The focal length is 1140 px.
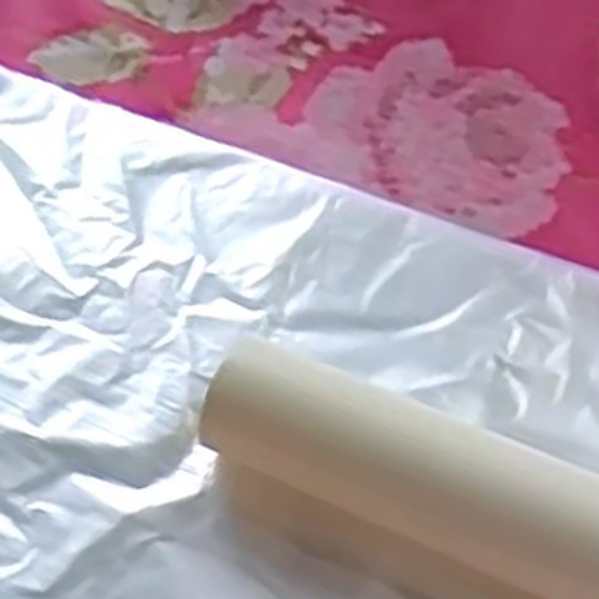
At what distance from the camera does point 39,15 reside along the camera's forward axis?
51.1 cm

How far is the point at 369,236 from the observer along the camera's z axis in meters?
0.42

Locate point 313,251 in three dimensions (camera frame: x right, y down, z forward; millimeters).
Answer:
(5, -18, 422)

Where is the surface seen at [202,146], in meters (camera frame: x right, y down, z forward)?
(-0.039, -0.061, 0.459)

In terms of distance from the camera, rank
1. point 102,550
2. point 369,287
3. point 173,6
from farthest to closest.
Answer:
point 173,6 > point 369,287 > point 102,550

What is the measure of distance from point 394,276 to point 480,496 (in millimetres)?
92

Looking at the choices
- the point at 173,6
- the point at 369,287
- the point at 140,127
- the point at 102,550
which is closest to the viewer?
the point at 102,550

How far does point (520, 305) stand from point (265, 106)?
5.55 inches

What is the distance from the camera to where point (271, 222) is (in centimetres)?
42.9

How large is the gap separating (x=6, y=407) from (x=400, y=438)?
5.33 inches

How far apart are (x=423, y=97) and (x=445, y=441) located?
16.9 cm

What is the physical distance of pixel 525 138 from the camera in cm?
45.6

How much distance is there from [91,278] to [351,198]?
0.334 ft

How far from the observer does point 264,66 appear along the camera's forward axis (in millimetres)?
484

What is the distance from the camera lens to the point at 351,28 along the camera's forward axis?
0.50 metres

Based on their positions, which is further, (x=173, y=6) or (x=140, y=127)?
(x=173, y=6)

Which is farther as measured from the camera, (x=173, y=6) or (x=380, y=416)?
(x=173, y=6)

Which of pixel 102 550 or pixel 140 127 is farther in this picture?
pixel 140 127

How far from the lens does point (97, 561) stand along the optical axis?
1.173 feet

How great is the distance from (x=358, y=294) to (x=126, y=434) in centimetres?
9.6

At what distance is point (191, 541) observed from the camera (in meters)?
0.36

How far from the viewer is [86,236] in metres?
0.43

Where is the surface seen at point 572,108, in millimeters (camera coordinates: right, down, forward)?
(111, -77, 464)
